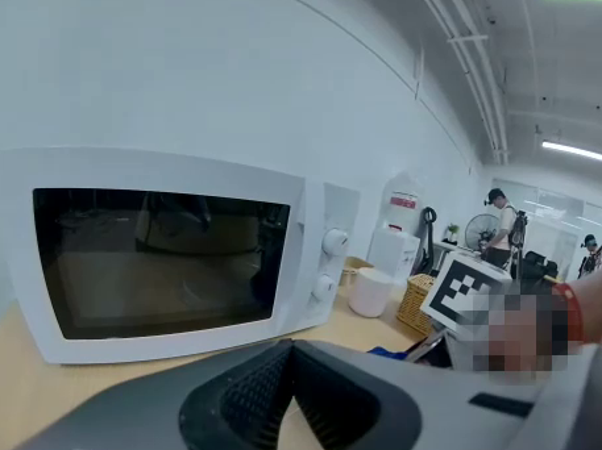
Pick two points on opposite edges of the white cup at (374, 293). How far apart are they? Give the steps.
Physical size: about 8.2 cm
Edge pixels: (353, 287), (389, 298)
Apparent size = sqrt((389 - 353)^2 + (298 - 287)^2) = 38 px
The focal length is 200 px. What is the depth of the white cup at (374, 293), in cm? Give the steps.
Depth = focal length * physical size / apparent size = 200 * 8.2 / 38 = 43.2 cm
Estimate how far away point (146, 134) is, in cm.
62.6
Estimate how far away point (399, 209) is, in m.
1.374
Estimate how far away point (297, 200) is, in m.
0.238
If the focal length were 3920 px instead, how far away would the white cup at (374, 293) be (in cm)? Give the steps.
Depth = focal length * physical size / apparent size = 3920 * 8.2 / 38 = 845.9 cm
